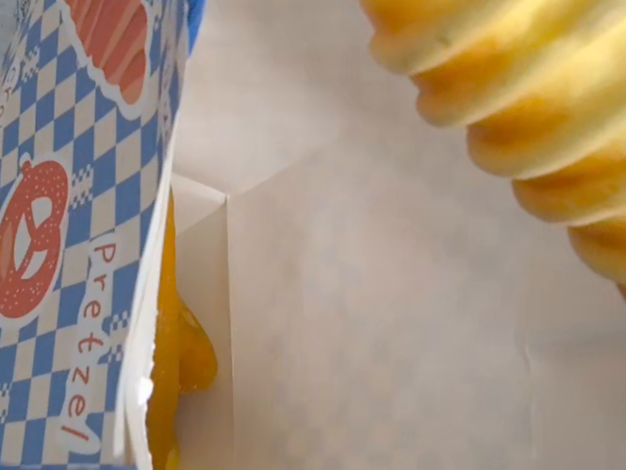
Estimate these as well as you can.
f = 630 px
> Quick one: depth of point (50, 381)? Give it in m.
The distance between the lens and point (50, 381) is 0.116m.
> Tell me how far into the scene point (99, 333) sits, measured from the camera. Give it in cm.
The distance between the lens and point (99, 333) is 10.8cm.
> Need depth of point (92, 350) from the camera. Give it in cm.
Along the camera's viewing axis, point (92, 350) is 10.7cm out.
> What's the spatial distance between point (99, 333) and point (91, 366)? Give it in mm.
Point (99, 333) and point (91, 366) sit about 6mm from each other.
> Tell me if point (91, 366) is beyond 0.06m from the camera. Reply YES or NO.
YES
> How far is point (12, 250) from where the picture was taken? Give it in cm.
Point (12, 250) is at a depth of 14.9cm.
